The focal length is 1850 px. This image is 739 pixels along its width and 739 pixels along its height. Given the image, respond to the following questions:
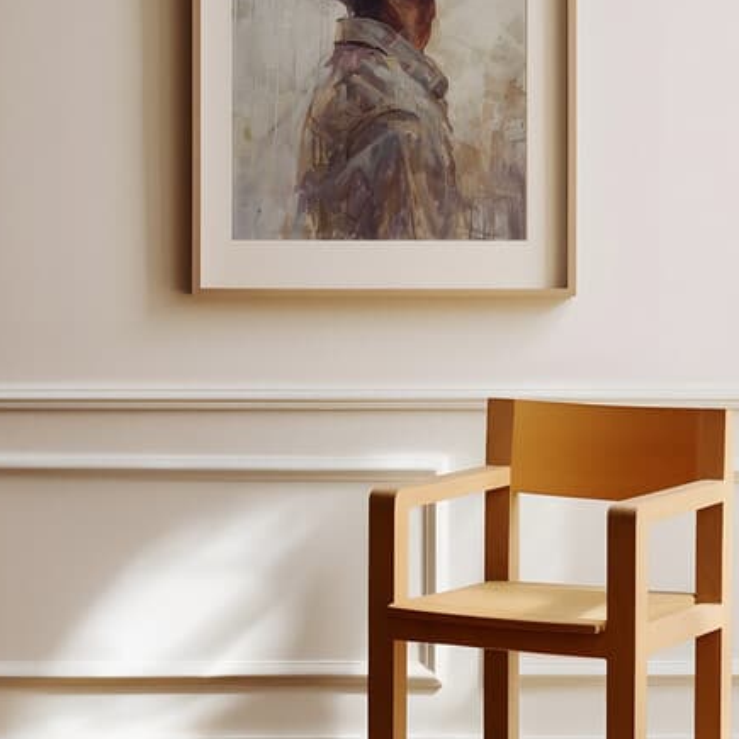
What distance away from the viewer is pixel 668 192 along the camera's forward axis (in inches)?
142

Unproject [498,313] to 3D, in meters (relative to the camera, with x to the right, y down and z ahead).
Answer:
(0.25, -0.11, 3.63)

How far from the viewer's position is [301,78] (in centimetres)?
359

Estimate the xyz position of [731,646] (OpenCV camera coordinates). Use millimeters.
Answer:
(694, 531, 3567)

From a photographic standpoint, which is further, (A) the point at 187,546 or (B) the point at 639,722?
(A) the point at 187,546

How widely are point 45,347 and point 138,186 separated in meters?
0.36

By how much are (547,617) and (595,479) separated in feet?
1.46

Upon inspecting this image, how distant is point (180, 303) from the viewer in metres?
3.63

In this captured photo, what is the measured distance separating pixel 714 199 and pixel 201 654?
1.34 meters

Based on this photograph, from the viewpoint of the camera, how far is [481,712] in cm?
366

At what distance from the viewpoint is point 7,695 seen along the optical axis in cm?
365

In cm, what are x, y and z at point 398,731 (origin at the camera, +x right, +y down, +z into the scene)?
(5, 63, 326)

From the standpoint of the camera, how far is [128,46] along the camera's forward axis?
3597 millimetres

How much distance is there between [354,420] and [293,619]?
0.41 meters

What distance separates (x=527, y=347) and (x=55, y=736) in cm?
119

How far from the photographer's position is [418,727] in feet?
12.0

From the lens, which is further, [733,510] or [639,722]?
[733,510]

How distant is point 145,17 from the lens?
3.59m

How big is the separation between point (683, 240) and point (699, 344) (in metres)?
0.21

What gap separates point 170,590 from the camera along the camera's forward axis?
3642 mm
